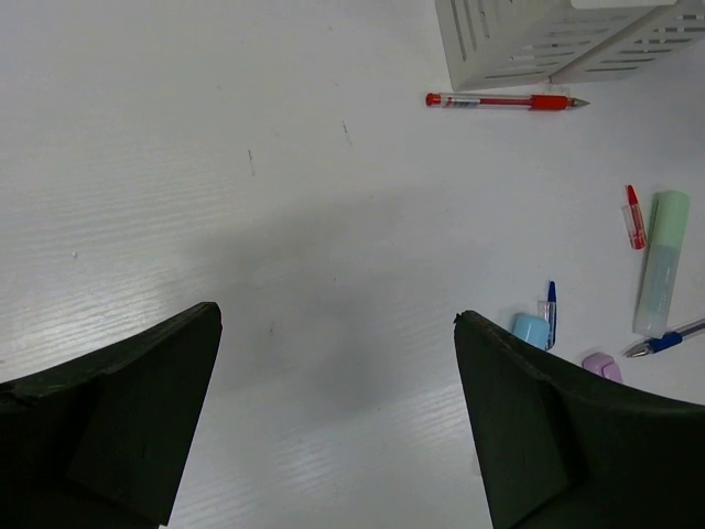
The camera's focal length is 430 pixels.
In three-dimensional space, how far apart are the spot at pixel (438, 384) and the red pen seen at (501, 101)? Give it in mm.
Roughly 204 millimeters

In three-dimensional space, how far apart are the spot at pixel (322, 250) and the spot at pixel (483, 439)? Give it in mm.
Roughly 176 millimeters

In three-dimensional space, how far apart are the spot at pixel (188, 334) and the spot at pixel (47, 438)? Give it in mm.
Roughly 57 millimeters

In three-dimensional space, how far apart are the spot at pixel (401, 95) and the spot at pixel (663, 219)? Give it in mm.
Roughly 232 millimeters

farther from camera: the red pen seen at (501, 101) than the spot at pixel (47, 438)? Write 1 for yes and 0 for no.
1

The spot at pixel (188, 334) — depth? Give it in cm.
Roughly 12.4 centimeters

